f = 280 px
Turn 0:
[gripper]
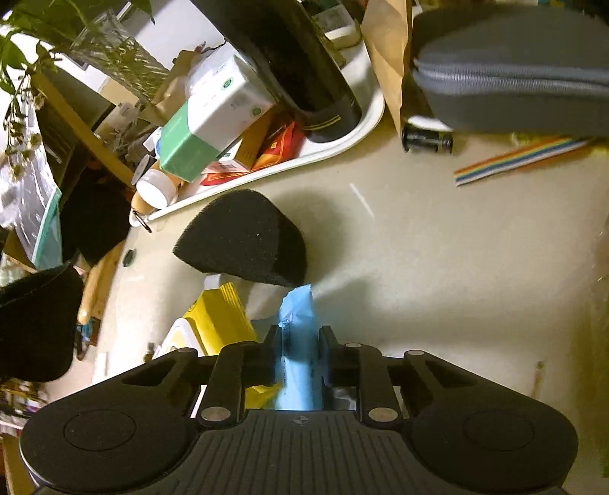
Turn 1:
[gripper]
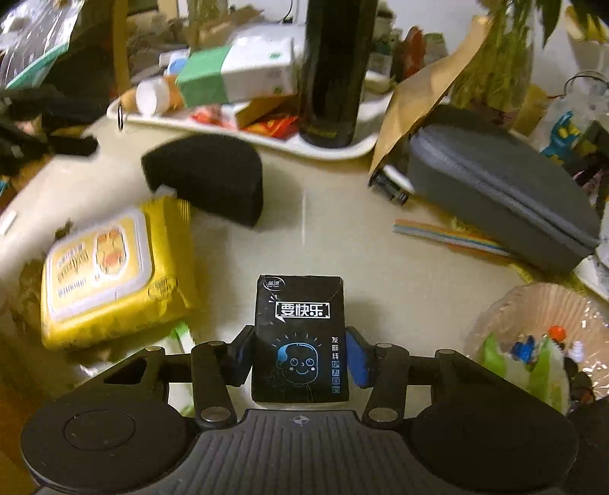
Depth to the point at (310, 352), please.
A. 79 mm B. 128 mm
B
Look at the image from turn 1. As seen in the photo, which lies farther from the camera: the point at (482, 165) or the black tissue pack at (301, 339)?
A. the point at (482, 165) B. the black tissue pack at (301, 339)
A
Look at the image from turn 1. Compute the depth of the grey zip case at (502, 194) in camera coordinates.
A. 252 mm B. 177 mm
B
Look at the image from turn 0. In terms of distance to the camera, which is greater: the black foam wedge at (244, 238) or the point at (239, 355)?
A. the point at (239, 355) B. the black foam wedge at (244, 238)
B
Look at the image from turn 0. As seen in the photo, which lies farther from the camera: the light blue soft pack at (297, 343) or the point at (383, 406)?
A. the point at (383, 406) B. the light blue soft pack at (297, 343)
B
